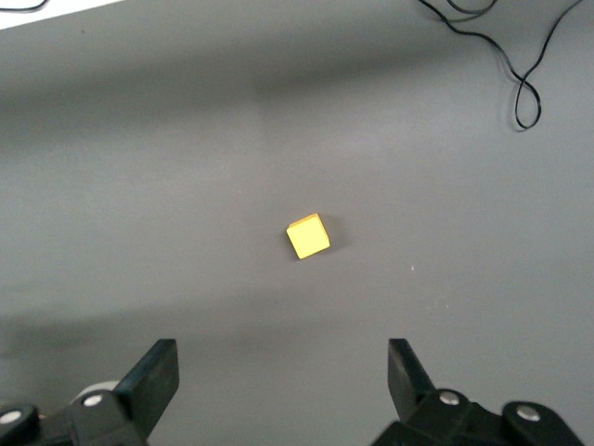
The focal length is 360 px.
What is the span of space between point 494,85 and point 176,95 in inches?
19.67

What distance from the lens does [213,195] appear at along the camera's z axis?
0.59 meters

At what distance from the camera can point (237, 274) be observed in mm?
610

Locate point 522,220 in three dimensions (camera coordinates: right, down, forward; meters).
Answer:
(0.358, -0.006, 0.573)

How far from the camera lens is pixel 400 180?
0.58 metres

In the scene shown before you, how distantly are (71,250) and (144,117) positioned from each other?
0.871ft

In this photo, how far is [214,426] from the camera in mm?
650

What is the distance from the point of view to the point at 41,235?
2.034ft

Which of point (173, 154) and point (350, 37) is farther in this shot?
point (173, 154)

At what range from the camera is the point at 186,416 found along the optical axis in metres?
0.65

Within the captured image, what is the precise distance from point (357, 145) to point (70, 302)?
57.0 centimetres

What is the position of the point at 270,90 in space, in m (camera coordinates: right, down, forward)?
(-0.046, -0.212, 0.568)

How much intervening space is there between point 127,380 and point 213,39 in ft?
1.86

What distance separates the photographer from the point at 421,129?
0.56 m

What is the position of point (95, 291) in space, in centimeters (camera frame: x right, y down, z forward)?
(-36.0, 11.8, 62.8)

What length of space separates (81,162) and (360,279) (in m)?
0.51

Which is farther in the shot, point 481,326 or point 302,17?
point 481,326

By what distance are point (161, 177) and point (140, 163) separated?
1.62 inches

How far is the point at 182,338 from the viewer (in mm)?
631

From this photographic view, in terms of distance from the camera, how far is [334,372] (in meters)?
0.62
